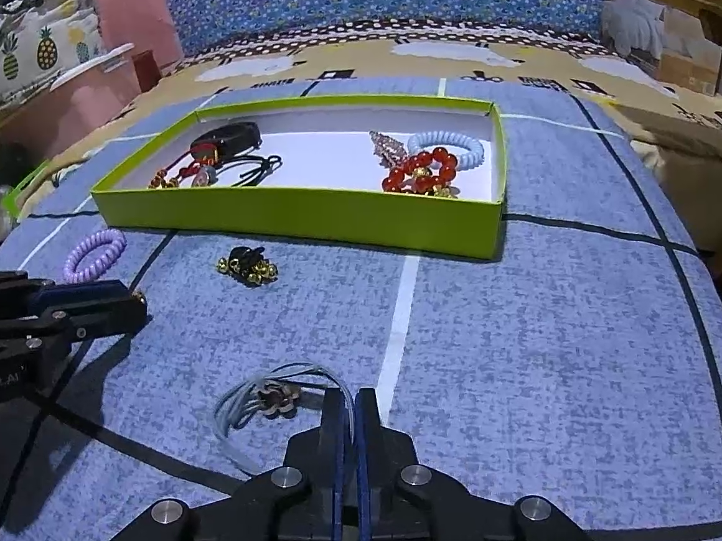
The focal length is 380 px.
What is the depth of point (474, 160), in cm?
23.7
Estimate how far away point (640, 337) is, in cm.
13.5
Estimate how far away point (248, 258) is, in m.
0.187
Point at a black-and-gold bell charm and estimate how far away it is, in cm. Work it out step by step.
Pixel: (249, 265)
Edges: (246, 286), (248, 247)
Span in the image = sqrt((248 - 246)^2 + (286 - 247)^2) = 39 px
Physical span ≈ 2.0 cm
Distance from the camera = focal length * physical span / span in the image = 380 * 2.0 / 39 = 19.5 cm
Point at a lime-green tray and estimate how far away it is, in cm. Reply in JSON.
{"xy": [299, 211], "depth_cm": 19.2}
